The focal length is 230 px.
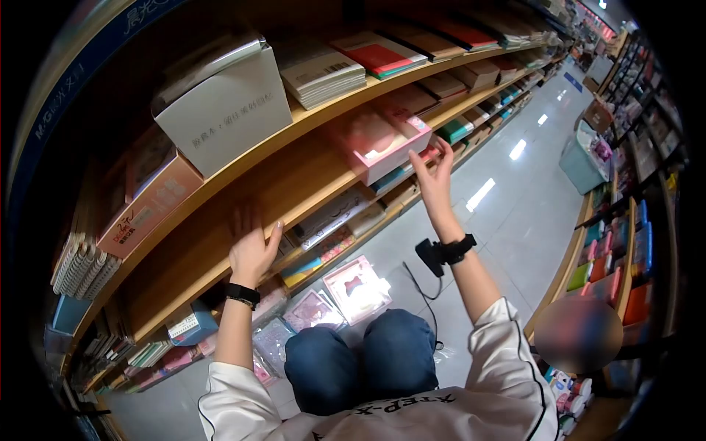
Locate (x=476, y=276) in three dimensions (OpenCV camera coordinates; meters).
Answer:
(0.201, 0.094, 0.305)

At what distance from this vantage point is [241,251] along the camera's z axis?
353 millimetres

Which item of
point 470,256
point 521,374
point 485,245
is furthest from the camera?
point 485,245

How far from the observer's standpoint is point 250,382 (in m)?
0.235

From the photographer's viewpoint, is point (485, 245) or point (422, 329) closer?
point (422, 329)

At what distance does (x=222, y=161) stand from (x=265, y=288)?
1.950 feet

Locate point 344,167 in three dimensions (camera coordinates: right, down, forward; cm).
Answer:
(-0.9, -9.7, 43.9)

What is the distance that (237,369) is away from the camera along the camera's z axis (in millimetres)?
239

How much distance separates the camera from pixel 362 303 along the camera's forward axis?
28.49 inches

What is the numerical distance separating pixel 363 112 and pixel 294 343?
1.839 feet

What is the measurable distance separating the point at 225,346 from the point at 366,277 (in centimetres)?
54.7

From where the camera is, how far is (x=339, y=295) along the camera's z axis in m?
0.739

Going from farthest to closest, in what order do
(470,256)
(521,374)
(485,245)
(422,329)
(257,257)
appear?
(485,245) > (422,329) > (257,257) > (470,256) > (521,374)

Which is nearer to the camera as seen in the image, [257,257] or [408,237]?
[257,257]

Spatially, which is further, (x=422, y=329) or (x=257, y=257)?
(x=422, y=329)

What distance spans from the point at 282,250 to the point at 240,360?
30.8 centimetres

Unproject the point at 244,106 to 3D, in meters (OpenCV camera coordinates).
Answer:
(-0.097, -0.102, 0.176)

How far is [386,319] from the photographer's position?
17.33 inches

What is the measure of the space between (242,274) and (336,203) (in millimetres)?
322

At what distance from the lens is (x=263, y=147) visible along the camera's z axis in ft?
0.756

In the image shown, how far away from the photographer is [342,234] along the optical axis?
0.767 meters

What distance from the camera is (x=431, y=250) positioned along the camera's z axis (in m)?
0.369

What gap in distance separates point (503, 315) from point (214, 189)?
43.4cm
